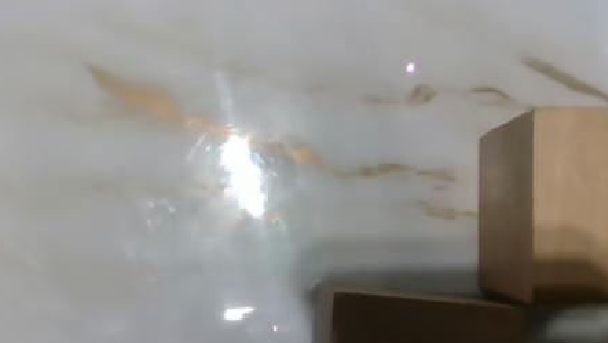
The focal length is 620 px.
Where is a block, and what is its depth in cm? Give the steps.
Location: (597, 174)
Opposite edges: (596, 109), (596, 302)
Apparent size = 302 - 109 = 193 px
Actual size: about 5.9 cm
Distance = focal length * actual size / apparent size = 620 * 5.9 / 193 = 19.0 cm
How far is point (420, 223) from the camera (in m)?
0.249
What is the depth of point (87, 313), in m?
0.243
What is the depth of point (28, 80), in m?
0.242
